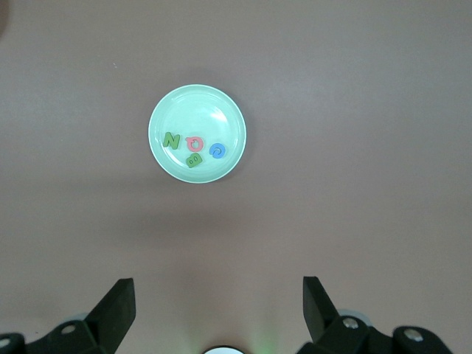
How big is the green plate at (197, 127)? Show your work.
Actual size ≈ 19.8 cm
Edges: (175, 89), (219, 177)
Apparent size = √((219 - 175)² + (177 - 89)²) = 98 px
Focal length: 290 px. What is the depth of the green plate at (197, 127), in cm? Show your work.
Depth = focal length × actual size / apparent size = 290 × 19.8 / 98 = 58.6 cm
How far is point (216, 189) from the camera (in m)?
0.622
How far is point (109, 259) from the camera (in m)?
0.655
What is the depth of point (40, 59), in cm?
58.4
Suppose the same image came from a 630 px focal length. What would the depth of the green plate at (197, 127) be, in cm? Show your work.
Depth = focal length × actual size / apparent size = 630 × 19.8 / 98 = 127.3 cm
